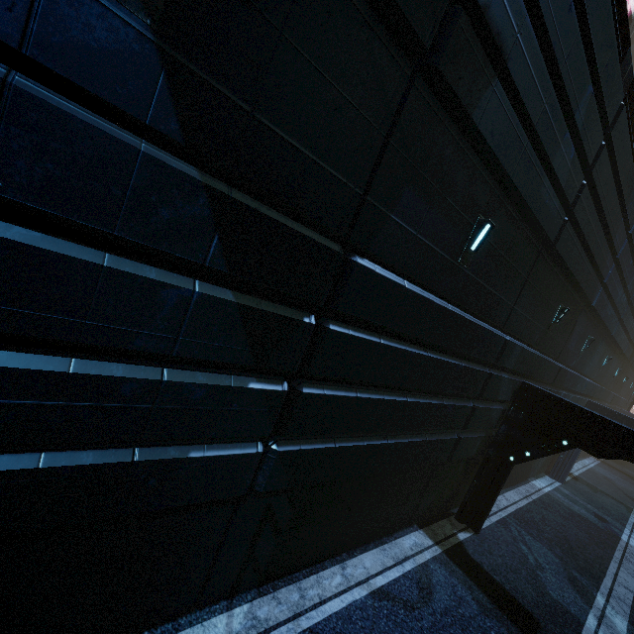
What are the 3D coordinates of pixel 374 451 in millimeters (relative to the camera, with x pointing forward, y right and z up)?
(5977, 1093, -2531)

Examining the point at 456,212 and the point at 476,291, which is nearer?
the point at 456,212

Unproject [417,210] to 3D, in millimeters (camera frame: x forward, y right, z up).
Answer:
(4773, 1514, 1604)

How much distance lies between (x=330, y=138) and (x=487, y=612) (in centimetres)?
1004

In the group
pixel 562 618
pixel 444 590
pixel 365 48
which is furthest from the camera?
pixel 562 618

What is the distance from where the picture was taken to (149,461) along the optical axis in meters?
3.34

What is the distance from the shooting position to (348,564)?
688 centimetres

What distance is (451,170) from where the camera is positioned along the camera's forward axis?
16.1ft

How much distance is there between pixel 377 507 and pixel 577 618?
6157 millimetres

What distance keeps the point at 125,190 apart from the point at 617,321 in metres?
20.4

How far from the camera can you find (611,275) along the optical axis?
11734 millimetres

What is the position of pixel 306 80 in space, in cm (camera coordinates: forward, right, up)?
(319, -10, 238)

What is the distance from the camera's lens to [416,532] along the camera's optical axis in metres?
8.80

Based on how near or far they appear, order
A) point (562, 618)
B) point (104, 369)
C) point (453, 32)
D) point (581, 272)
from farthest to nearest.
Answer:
point (581, 272), point (562, 618), point (453, 32), point (104, 369)

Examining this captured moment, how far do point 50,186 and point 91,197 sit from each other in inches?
9.3

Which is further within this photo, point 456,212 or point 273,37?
point 456,212

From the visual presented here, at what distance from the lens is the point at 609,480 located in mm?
22703

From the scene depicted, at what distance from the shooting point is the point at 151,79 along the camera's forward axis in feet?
8.18

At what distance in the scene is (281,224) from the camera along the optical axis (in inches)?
131

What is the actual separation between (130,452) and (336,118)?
165 inches

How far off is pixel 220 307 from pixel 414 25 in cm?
370

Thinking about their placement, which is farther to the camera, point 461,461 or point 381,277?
point 461,461

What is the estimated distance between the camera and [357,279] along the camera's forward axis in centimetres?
422
